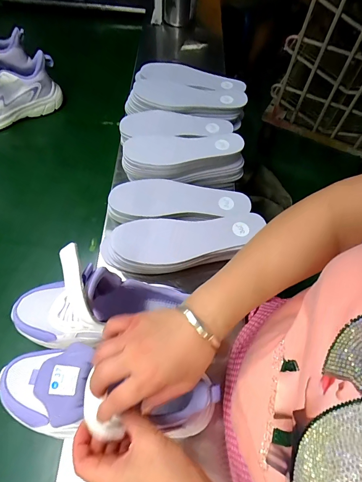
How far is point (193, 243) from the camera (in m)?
0.45
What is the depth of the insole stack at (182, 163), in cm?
57.6
